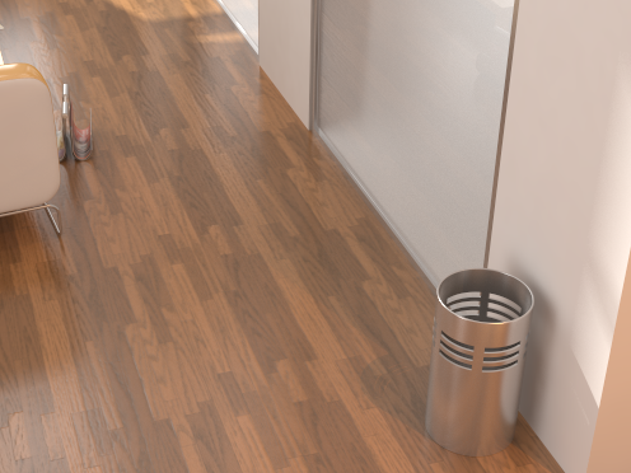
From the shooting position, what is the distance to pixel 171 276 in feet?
12.4

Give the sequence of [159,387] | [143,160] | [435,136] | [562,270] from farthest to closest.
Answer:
[143,160], [435,136], [159,387], [562,270]

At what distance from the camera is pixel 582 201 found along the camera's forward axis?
9.02ft

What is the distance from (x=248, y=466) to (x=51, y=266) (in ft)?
3.86

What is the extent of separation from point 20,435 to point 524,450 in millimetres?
1389

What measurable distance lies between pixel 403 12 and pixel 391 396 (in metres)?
1.22

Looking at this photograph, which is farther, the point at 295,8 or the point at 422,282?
the point at 295,8

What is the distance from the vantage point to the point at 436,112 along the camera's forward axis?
11.5ft

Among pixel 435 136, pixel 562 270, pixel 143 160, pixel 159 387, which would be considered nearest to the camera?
pixel 562 270

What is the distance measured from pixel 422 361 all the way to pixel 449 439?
0.38 metres

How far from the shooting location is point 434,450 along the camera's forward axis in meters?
3.12

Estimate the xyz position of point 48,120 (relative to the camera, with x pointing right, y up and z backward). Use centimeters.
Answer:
(-88, 39, -368)

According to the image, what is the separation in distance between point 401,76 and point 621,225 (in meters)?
1.28

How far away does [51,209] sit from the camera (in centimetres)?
413

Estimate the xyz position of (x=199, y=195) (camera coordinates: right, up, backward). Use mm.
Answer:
(-440, 156, -4240)

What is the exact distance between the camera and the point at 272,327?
3.57 metres

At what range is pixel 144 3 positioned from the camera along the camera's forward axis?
19.3 feet

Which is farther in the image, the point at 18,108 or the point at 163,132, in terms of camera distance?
the point at 163,132

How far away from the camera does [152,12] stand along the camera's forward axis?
5.79 metres

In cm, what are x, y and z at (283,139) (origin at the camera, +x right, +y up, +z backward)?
(-13, 40, -463)

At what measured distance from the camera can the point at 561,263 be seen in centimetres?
290

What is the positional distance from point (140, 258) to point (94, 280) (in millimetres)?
192

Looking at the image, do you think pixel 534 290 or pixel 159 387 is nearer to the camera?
pixel 534 290
